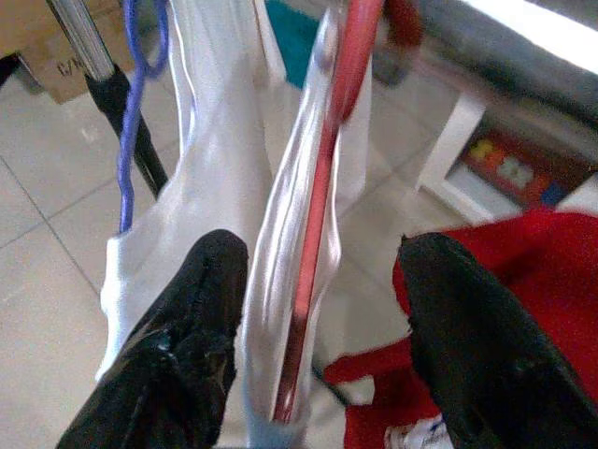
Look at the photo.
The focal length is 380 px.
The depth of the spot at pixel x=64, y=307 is 0.922m.
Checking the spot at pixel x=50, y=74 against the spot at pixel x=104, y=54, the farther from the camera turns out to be the spot at pixel x=50, y=74.
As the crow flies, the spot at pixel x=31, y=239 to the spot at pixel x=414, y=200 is 1.076m.
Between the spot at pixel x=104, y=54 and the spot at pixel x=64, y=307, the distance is 0.822m.
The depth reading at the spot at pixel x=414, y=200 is 1.134m.
